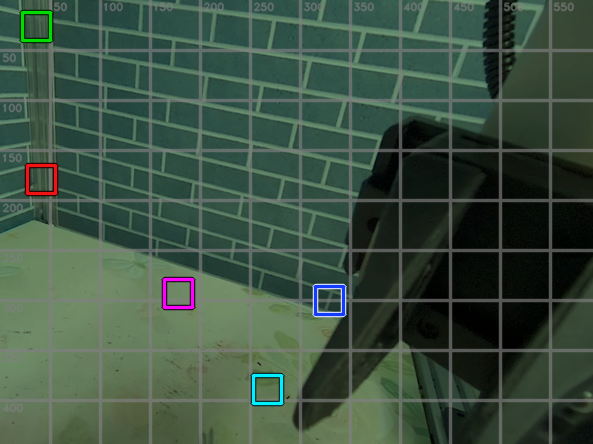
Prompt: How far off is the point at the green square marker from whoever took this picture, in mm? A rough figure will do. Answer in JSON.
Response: {"answer_mm": 611}

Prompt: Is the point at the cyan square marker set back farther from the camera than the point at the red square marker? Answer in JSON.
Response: {"answer": false}

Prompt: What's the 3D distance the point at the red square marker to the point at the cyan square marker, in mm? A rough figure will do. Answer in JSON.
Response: {"answer_mm": 591}

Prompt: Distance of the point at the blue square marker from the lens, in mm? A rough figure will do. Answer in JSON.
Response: {"answer_mm": 703}

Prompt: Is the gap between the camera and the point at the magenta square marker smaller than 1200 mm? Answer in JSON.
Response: {"answer": true}

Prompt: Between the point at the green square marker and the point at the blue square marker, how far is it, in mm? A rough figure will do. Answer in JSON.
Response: {"answer_mm": 678}

